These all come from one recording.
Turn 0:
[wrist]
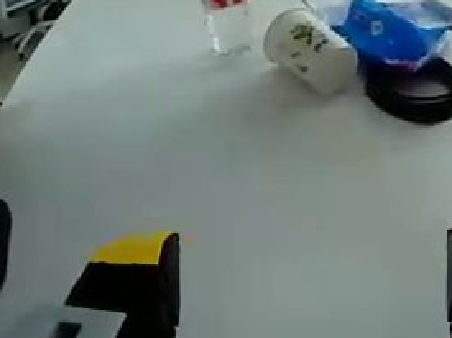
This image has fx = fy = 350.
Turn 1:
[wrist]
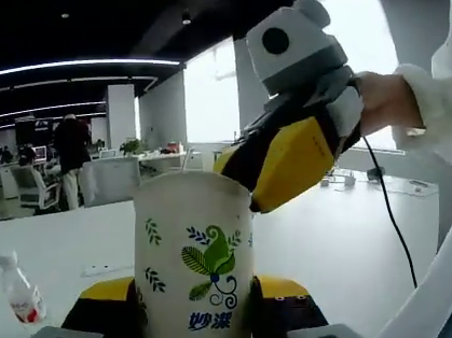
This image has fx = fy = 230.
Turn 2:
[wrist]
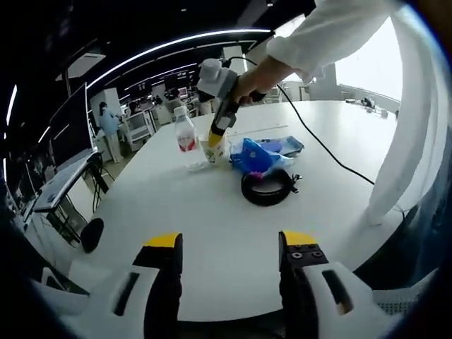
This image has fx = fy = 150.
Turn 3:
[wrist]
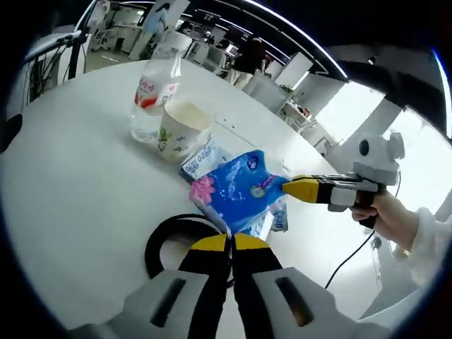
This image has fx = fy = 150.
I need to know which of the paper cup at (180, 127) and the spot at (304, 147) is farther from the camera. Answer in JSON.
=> {"estimate": "spot at (304, 147)"}
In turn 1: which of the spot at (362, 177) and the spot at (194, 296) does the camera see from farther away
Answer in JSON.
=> {"estimate": "spot at (362, 177)"}
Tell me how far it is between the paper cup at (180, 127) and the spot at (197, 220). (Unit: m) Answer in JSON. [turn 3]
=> {"estimate_m": 0.121}
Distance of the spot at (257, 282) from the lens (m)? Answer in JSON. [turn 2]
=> {"estimate_m": 0.148}
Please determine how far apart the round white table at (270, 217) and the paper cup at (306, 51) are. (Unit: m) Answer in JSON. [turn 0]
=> {"estimate_m": 0.162}
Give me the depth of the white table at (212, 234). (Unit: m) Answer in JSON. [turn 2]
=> {"estimate_m": 0.228}
